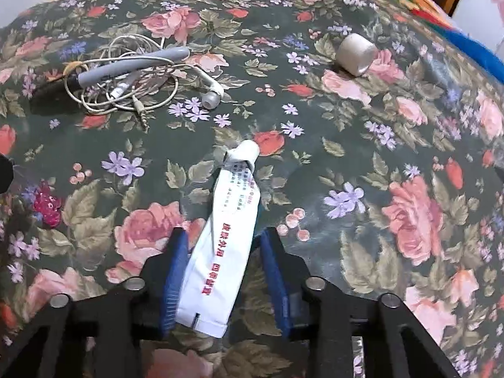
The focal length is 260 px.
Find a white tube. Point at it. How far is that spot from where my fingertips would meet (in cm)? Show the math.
Where the fingertips would meet: at (222, 243), depth ≈ 12.9 cm
White tube: at (228, 231), depth ≈ 12.2 cm
Forward = object depth - fingertip depth = 12.2 - 12.9 = -0.7 cm
Right of the fingertips ≈ 0.3 cm
Down from the fingertips ≈ -0.9 cm
Straight-line distance = sqrt(forward^2 + right^2 + down^2) = sqrt((-0.7)^2 + 0.3^2 + (-0.9)^2) = 1.2 cm
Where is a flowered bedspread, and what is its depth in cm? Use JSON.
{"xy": [413, 157], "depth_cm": 15.4}
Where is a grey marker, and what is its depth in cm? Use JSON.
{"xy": [130, 67], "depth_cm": 16.2}
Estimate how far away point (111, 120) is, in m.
0.17
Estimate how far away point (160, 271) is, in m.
0.08
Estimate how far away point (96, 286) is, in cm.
10.9
